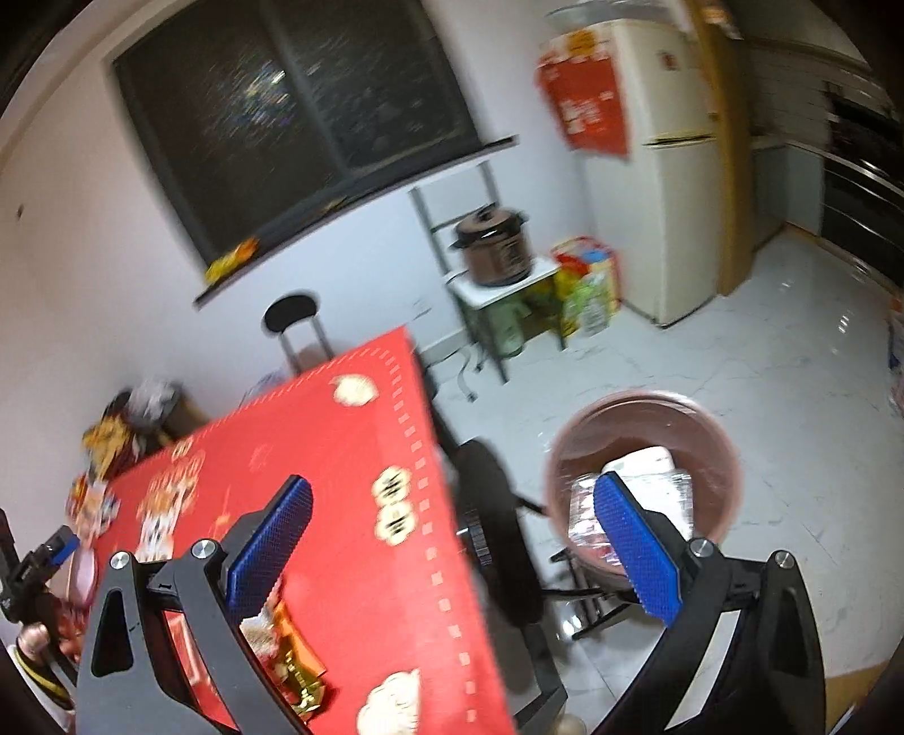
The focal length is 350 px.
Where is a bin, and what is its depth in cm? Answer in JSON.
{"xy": [644, 441], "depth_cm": 47.1}
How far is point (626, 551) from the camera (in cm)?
8.2
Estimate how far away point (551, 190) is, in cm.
149.4
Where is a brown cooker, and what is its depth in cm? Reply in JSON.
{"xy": [494, 246], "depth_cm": 115.7}
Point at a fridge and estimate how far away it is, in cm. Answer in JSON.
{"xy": [672, 170], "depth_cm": 93.4}
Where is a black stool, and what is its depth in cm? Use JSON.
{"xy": [291, 308], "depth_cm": 112.3}
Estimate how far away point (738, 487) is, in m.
0.284
